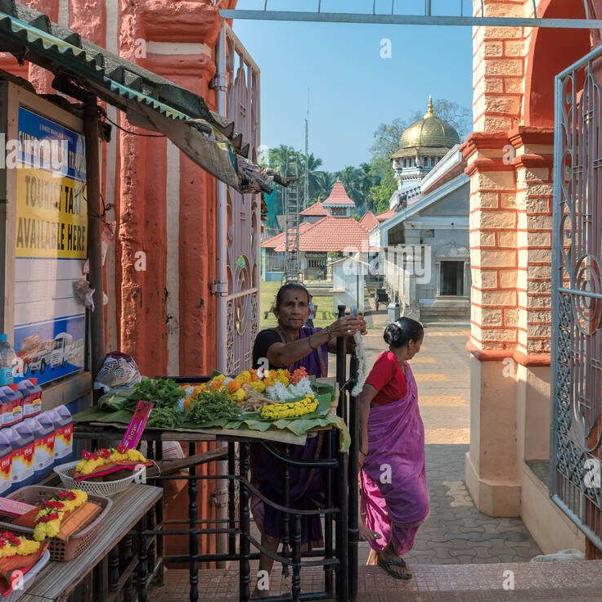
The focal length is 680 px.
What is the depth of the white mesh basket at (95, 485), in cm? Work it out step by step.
Opposite edges: (53, 470), (146, 475)
Actual size ≈ 40.4 cm
Size in the image = √((146 − 53)² + (475 − 470)²) = 93 px
Depth = focal length × actual size / size in the image = 680 × 40.4 / 93 = 295.4 cm
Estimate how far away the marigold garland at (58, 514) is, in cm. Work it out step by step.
Opposite edges: (77, 489), (34, 538)
Actual size ≈ 23.6 cm
Size in the image = √((77 − 34)² + (538 − 489)²) = 65 px
Depth = focal length × actual size / size in the image = 680 × 23.6 / 65 = 246.9 cm
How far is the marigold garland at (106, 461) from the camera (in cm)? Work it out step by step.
Opposite edges: (74, 473), (147, 460)
Actual size ≈ 33.5 cm
Size in the image = √((147 − 74)² + (473 − 460)²) = 74 px
Depth = focal length × actual size / size in the image = 680 × 33.5 / 74 = 307.8 cm
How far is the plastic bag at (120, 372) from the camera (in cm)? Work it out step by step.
Opposite edges: (95, 377), (141, 377)
Actual size ≈ 26.6 cm
Size in the image = 141 − 95 = 46 px
Depth = focal length × actual size / size in the image = 680 × 26.6 / 46 = 393.2 cm
